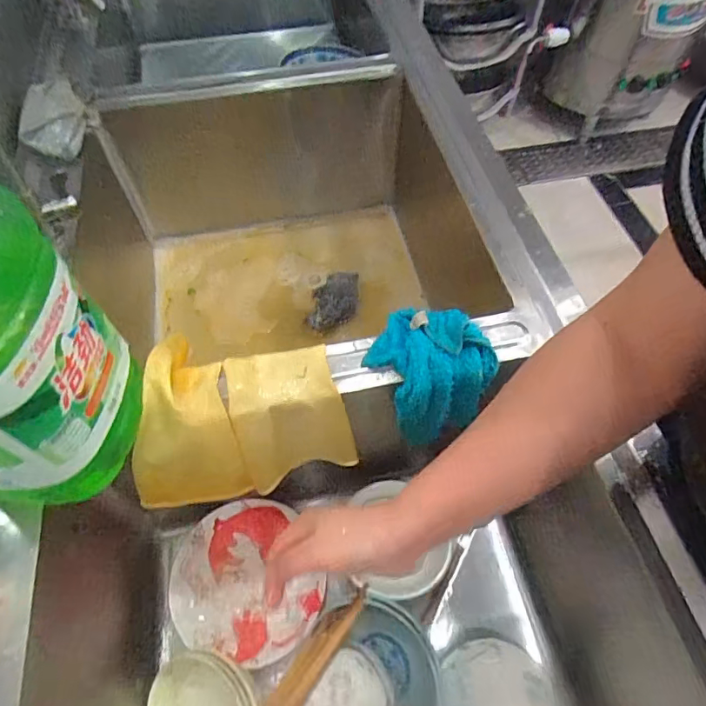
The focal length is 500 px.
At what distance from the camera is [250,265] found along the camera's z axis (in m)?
0.98

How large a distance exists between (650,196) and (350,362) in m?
1.76

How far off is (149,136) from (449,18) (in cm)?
126.3

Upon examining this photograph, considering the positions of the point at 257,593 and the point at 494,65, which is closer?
the point at 257,593

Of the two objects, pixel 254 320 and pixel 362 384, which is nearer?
pixel 362 384

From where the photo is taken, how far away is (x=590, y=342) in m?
0.34

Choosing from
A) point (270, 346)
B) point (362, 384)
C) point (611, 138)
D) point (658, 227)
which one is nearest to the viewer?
point (362, 384)

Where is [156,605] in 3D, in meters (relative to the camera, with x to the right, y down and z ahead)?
(-0.250, 0.321, 0.640)

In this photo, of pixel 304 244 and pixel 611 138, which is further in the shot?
pixel 611 138

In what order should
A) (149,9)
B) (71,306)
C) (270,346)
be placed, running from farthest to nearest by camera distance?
(149,9) → (270,346) → (71,306)

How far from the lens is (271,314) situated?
90.0 centimetres

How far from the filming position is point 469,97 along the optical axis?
1862mm

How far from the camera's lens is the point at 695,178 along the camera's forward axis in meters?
0.25

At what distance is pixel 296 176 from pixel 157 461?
2.616ft

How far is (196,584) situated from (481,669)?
37.2cm

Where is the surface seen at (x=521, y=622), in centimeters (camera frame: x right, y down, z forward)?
(21.7, 34.6, 64.8)

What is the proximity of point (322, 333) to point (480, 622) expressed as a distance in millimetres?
504

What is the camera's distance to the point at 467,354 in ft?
1.71

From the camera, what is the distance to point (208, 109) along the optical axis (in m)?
0.86

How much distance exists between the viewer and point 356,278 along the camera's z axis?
3.073 ft

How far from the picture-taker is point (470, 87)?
6.028ft

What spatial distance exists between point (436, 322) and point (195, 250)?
2.019 ft

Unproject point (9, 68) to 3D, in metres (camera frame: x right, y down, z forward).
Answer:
(-0.456, -0.379, 0.670)
